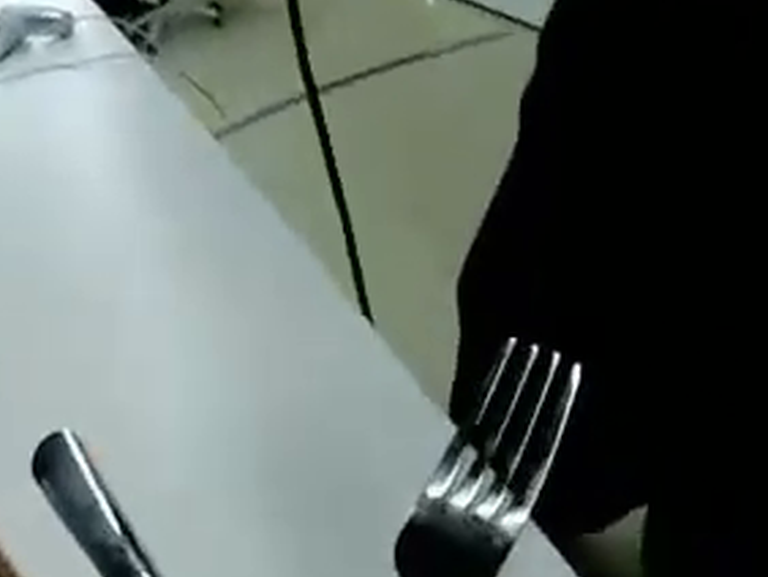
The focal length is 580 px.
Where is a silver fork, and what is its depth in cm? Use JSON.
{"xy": [461, 532], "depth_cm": 13.3}
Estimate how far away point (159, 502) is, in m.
0.15
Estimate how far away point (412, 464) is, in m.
0.15
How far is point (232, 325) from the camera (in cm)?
18.4
